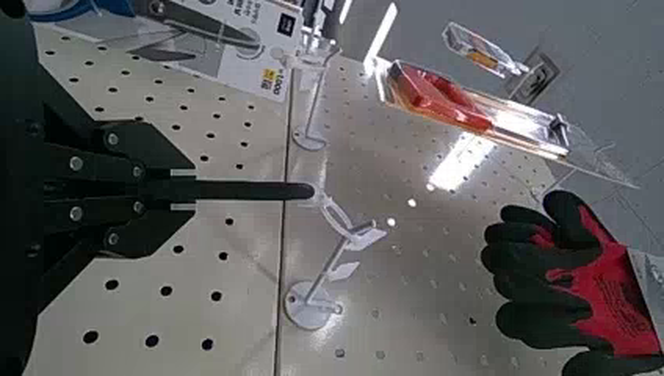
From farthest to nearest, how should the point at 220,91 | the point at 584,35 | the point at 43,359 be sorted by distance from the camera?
the point at 584,35 → the point at 220,91 → the point at 43,359

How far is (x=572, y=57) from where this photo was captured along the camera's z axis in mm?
1632

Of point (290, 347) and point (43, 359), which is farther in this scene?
point (290, 347)

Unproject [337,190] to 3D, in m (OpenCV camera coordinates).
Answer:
(0.004, 0.000, 0.311)

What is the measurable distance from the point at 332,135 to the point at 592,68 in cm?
176.9

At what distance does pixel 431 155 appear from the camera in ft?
1.345

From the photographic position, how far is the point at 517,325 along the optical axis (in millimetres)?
175

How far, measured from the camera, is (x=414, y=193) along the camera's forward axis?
350 millimetres

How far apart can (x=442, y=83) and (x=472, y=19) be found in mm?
1964

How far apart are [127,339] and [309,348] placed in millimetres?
101

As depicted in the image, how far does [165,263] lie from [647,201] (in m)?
1.641

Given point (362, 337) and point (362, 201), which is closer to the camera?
point (362, 337)

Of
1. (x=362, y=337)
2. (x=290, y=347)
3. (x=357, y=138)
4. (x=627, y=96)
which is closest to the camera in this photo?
(x=290, y=347)

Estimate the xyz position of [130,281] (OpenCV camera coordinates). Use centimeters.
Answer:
(-11.9, 5.3, 19.7)

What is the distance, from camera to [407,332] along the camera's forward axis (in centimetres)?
24.2

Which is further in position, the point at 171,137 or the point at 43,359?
the point at 171,137

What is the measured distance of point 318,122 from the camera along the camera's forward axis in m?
0.368

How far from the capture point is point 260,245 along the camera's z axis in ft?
0.802

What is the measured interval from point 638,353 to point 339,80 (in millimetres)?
386

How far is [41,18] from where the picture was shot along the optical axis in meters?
0.217

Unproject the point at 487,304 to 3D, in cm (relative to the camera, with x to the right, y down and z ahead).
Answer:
(13.2, 9.8, 28.8)

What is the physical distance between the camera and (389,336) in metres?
0.235

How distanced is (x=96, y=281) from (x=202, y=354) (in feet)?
0.241
